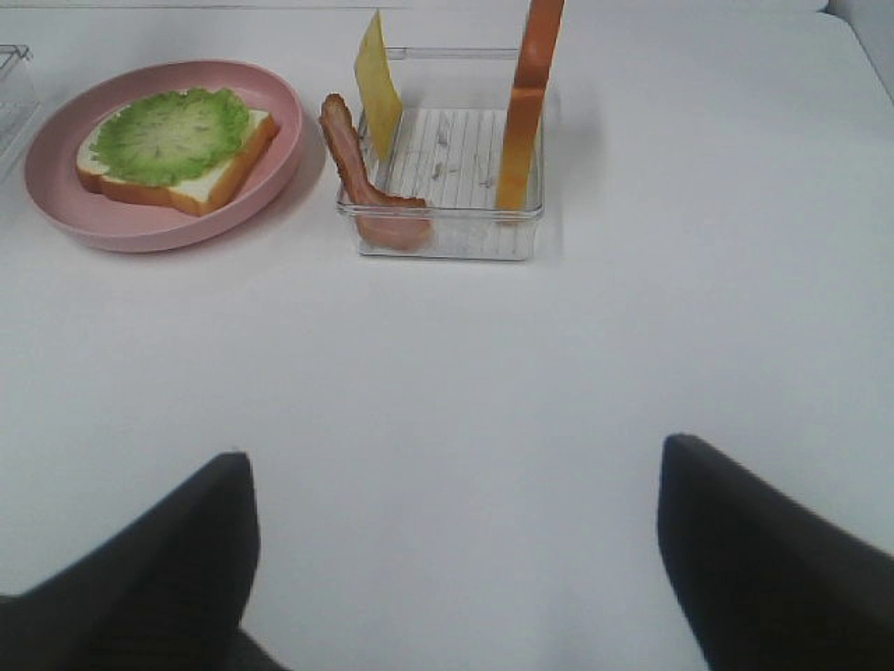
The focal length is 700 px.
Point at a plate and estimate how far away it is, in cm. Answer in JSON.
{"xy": [94, 220], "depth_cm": 50.3}
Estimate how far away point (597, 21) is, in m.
0.661
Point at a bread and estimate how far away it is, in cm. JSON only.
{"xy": [197, 196], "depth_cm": 49.0}
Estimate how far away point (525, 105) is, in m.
0.421
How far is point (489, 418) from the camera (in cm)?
39.5
